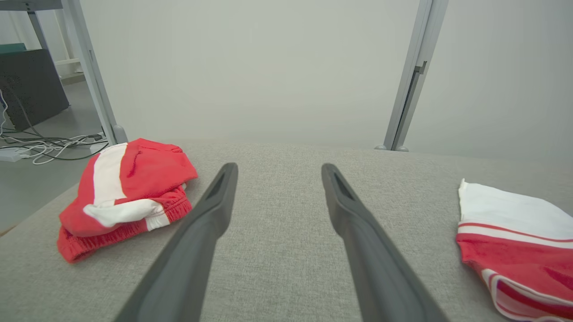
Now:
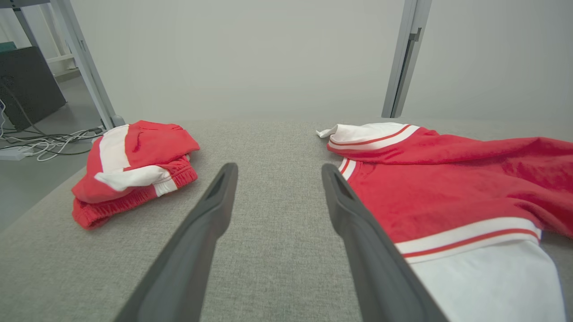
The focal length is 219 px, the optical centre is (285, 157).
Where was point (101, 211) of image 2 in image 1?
[88, 243]
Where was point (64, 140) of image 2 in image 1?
[62, 144]
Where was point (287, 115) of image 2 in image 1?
[288, 137]
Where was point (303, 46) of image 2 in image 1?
[309, 72]
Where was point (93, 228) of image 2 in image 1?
[77, 261]
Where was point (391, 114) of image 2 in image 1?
[392, 145]
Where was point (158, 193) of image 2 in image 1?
[149, 227]
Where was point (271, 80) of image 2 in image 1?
[275, 102]
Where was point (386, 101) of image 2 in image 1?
[388, 131]
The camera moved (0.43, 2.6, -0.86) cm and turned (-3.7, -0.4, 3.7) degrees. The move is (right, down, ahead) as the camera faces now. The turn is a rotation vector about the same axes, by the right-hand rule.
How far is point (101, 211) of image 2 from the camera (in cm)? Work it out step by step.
Same point in image 1: (88, 243)
Lens distortion: too large to triangulate
Estimated depth ≈ 21.3 cm
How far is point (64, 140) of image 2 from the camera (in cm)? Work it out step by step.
Same point in image 1: (62, 144)
Lens distortion: too large to triangulate
Estimated depth ≈ 112.8 cm
